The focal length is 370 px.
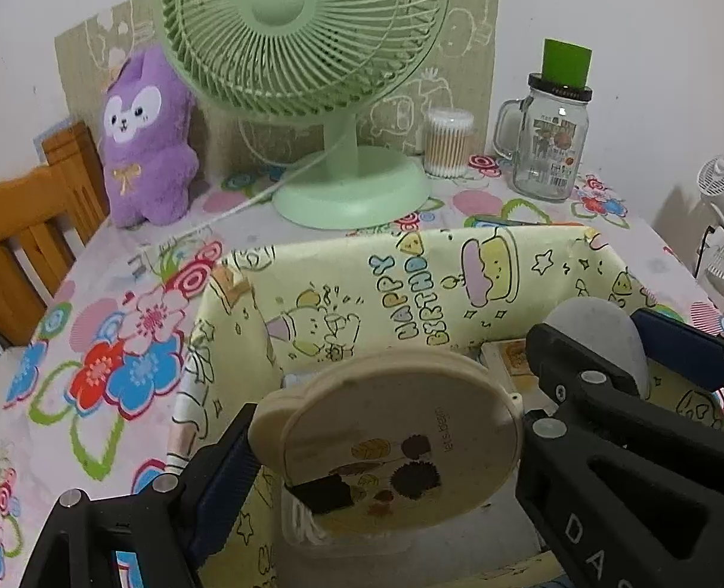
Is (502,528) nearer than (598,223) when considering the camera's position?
Yes

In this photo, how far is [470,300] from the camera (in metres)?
0.186

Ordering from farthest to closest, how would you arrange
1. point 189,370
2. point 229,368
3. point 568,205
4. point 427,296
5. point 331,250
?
point 568,205 > point 427,296 > point 331,250 > point 229,368 > point 189,370

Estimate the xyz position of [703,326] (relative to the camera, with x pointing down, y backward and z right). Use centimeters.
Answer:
(2.6, -22.8, 31.4)

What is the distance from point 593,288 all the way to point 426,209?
22.4cm

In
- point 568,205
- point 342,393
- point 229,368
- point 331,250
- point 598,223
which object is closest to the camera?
point 342,393

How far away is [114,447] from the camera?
0.190m

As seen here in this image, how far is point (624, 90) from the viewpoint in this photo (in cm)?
40.5

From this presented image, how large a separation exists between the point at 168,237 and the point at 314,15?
28.0cm

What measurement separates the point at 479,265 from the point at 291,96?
181 mm

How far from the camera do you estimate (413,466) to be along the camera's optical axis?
94 mm

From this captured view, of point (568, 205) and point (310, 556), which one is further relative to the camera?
point (568, 205)

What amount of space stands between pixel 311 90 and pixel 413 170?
184mm

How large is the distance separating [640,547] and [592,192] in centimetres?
48.2

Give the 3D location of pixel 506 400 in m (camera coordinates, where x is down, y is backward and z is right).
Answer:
(0.028, -0.089, 0.038)

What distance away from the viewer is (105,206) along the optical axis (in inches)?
16.97

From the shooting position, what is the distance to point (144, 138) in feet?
1.072

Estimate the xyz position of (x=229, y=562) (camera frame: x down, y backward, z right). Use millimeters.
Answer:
(81, -86, -43)

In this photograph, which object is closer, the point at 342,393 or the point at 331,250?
the point at 342,393

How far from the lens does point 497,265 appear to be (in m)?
0.174

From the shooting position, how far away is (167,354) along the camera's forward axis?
0.808 feet

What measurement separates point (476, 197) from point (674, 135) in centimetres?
49.6

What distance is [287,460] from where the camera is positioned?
0.306 feet
